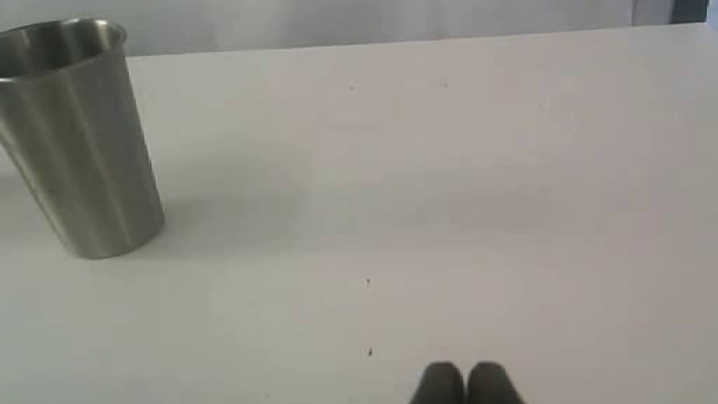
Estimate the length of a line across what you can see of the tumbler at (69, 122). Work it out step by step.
Actual size ≈ 14.6 cm
Edge pixels: (48, 22), (99, 259)
Size in the image = √((99 − 48)² + (259 − 22)²) = 242 px
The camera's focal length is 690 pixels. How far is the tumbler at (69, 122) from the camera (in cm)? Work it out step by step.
Distance from the camera = focal length × actual size / size in the image = 690 × 14.6 / 242 = 41.6 cm
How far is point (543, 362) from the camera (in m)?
0.35
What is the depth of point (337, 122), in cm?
58.8
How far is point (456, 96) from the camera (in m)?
0.62
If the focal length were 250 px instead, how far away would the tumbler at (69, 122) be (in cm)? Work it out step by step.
Distance from the camera = focal length × actual size / size in the image = 250 × 14.6 / 242 = 15.1 cm
